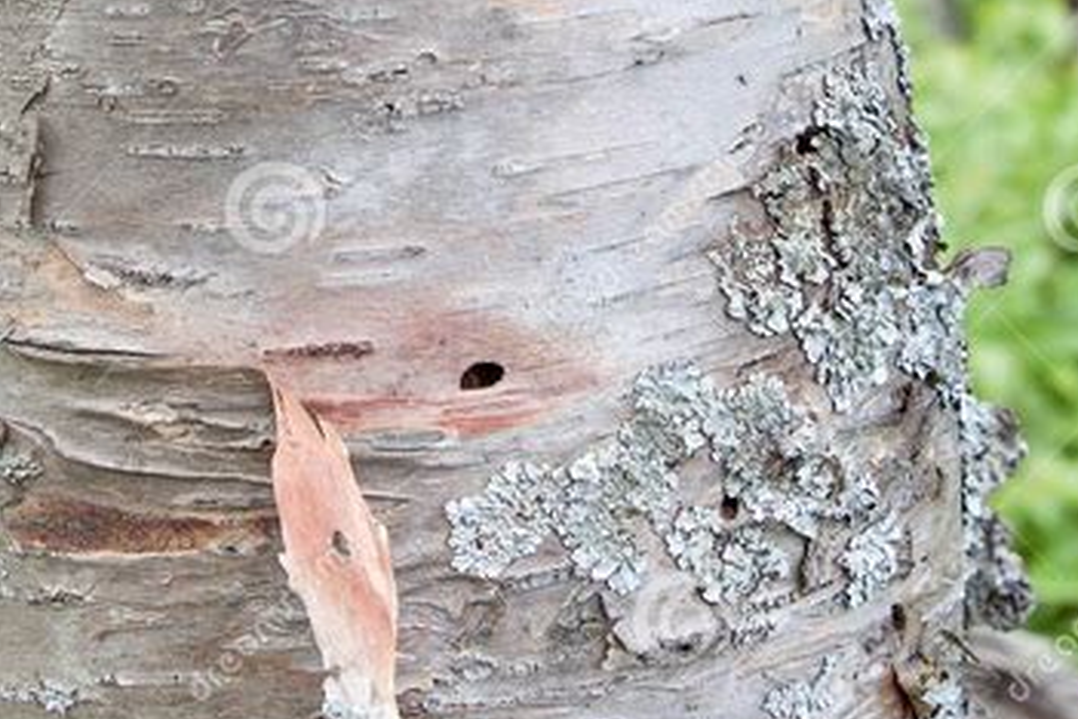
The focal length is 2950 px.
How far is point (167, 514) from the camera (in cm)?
68.5
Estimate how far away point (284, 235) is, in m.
0.67
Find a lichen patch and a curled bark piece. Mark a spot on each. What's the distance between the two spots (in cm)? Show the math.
Lichen patch: pixel (680, 505), depth: about 69.2 cm
Curled bark piece: pixel (342, 594), depth: about 67.0 cm
Gap across the image: about 8.0 cm
Depth gap = 69.2 - 67.0 = 2.2 cm
Straight-line distance = sqrt(gap across the image^2 + depth gap^2) = sqrt(8.0^2 + 2.2^2) = 8.3 cm
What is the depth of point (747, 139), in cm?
70.1
